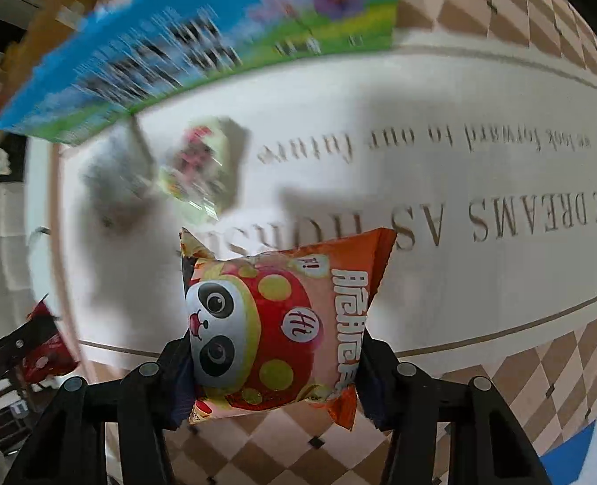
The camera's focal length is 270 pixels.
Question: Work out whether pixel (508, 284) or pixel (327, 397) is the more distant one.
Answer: Pixel (508, 284), by depth.

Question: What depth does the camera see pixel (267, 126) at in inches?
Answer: It's roughly 8.6 in from the lens.

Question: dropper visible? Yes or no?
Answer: No.

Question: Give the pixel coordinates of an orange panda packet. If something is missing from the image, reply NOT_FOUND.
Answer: (279, 326)

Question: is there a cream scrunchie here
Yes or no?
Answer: No.

